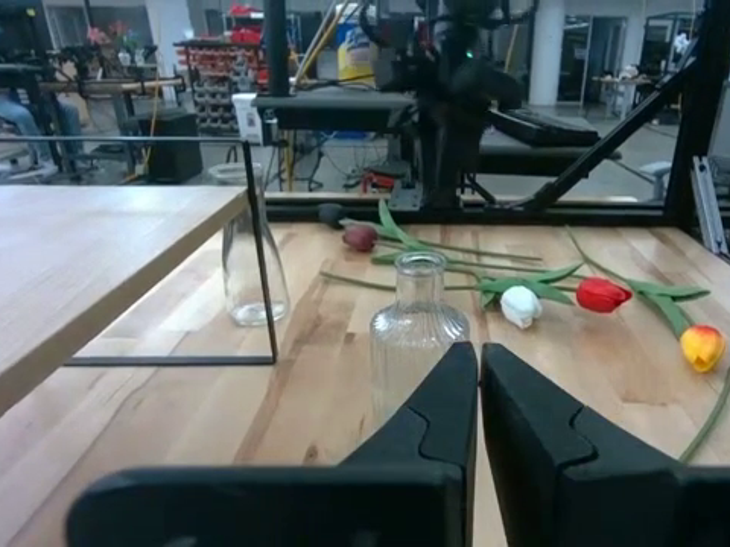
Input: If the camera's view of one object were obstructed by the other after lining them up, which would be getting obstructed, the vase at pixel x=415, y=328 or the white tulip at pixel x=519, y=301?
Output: the white tulip
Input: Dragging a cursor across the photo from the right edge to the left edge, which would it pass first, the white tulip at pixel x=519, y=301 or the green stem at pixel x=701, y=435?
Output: the green stem
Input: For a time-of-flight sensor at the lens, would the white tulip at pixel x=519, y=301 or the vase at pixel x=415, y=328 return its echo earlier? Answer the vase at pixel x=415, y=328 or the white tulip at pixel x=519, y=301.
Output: the vase
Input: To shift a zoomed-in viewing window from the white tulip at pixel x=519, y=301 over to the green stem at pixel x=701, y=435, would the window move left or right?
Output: right
